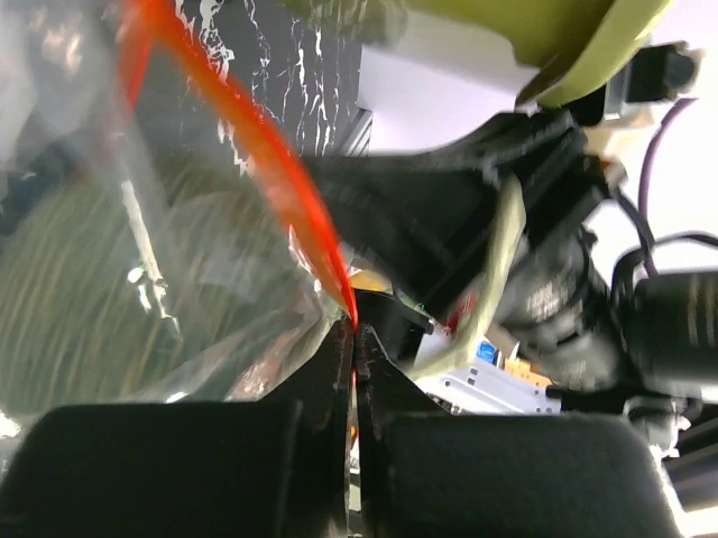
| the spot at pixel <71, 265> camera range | 17 centimeters |
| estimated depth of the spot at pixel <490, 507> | 3 centimeters |
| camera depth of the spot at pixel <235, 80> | 26 centimeters |
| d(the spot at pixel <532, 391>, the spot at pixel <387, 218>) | 35 centimeters |
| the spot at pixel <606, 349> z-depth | 20 centimeters |
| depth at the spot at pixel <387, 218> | 17 centimeters |
